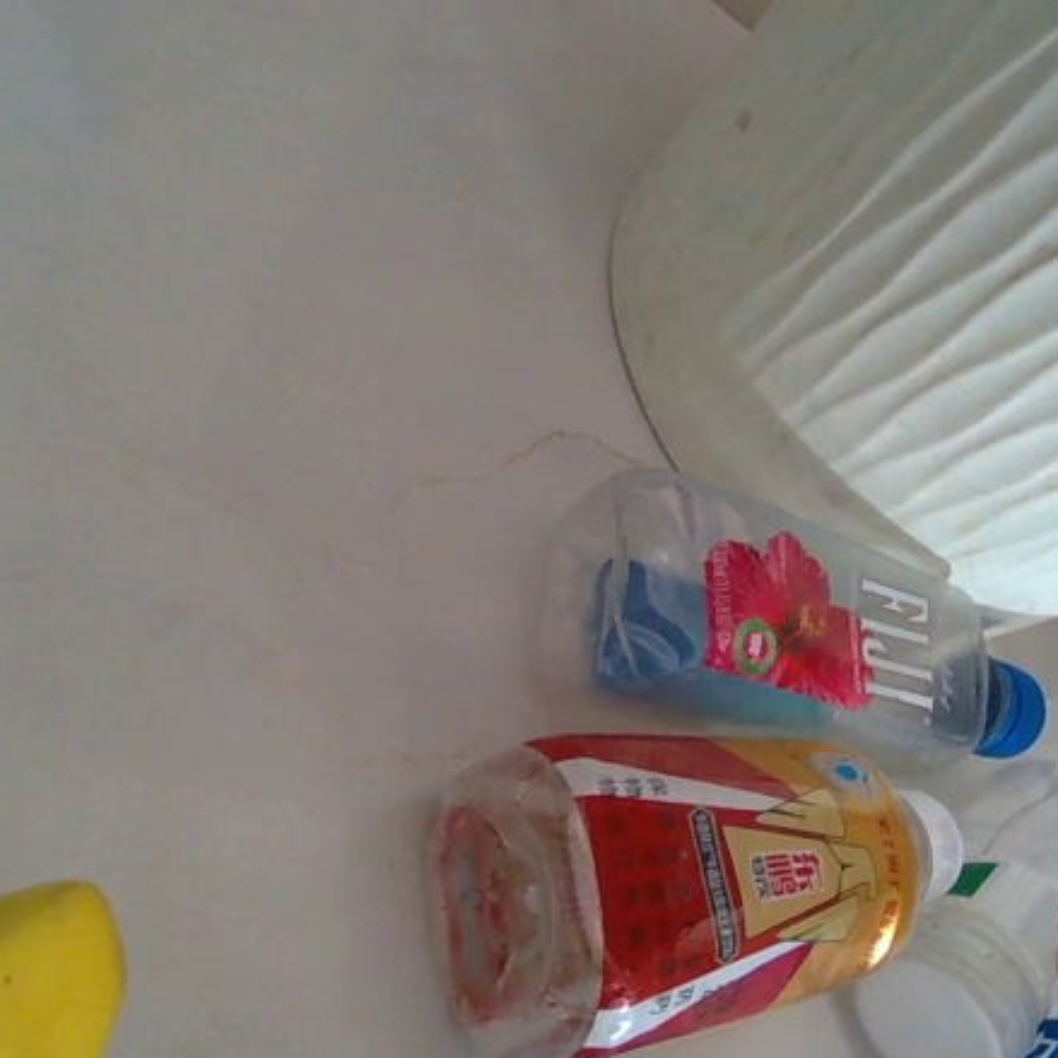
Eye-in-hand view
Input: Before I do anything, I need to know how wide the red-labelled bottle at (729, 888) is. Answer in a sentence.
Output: The real width of the red-labelled bottle at (729, 888) is roughly 2.1 inches.
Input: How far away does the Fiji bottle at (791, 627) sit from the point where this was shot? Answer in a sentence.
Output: Measured from the camera, the Fiji bottle at (791, 627) is 8.8 inches away.
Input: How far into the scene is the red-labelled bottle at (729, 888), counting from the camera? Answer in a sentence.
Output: The red-labelled bottle at (729, 888) lies at roughly 6.9 inches from the camera.
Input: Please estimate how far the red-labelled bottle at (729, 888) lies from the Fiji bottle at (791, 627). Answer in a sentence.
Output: Measured in 3D, the distance from the red-labelled bottle at (729, 888) to the Fiji bottle at (791, 627) is 2.8 inches.
